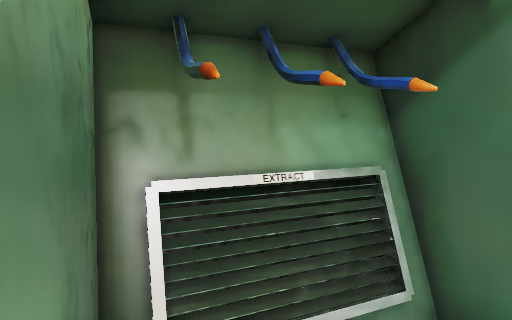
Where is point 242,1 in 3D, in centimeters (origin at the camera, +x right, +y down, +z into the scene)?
(-1.3, -15.6, 30.3)

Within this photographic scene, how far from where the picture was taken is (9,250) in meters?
0.08

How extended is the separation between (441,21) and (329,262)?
0.941ft

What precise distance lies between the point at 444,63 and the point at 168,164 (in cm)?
31.1

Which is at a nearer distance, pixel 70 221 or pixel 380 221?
pixel 70 221

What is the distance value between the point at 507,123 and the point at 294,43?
0.779 ft

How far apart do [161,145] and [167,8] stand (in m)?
0.13

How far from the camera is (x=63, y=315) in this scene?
129 millimetres

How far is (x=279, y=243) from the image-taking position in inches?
11.90

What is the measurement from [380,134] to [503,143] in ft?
0.44

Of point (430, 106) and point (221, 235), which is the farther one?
point (430, 106)

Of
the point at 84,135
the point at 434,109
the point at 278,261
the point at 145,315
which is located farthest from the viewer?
the point at 434,109

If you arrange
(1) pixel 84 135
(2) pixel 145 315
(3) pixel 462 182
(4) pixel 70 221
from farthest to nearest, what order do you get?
(3) pixel 462 182, (2) pixel 145 315, (1) pixel 84 135, (4) pixel 70 221

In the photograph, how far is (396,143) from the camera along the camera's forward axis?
40.1 centimetres

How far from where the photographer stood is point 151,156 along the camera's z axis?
0.29 meters

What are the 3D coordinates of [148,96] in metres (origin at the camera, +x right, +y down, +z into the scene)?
(-0.106, -0.063, 0.304)

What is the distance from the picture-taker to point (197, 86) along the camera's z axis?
1.067 ft

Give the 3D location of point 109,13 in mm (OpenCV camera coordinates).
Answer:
(-140, -140, 295)

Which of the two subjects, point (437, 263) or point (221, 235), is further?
point (437, 263)

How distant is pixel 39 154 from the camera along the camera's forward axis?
0.348 ft

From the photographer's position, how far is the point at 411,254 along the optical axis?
368 millimetres

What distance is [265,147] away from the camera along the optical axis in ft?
1.10

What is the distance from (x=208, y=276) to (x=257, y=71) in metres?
0.23
